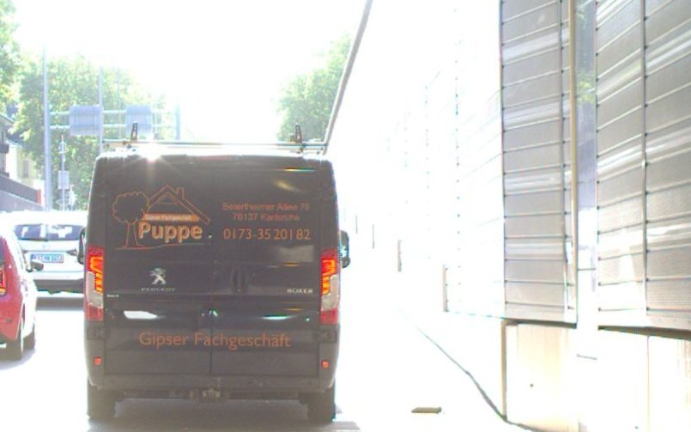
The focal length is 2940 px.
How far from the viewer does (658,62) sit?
17.8 m

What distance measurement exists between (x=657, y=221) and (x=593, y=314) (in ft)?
11.1

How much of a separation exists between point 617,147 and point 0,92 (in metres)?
44.8

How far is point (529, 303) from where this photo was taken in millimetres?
23340

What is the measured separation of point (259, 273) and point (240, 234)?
33 cm

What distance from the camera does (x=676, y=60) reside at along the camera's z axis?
17050 millimetres

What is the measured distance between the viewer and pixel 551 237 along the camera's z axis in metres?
22.6

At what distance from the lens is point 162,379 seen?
22.5 metres

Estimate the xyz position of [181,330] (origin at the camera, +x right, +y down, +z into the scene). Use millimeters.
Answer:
(-1250, 866, 22378)

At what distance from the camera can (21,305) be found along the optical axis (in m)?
31.7

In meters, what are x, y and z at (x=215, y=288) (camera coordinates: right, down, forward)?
(-0.99, 0.55, 22.49)

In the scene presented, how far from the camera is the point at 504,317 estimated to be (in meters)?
26.6

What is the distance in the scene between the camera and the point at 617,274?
19767 millimetres

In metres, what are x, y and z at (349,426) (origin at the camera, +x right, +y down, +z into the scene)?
(0.03, 1.66, 23.36)

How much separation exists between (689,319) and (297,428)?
23.4 ft

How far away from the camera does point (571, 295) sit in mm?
21933

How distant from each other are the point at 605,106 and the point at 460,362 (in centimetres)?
999

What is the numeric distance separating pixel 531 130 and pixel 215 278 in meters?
2.82
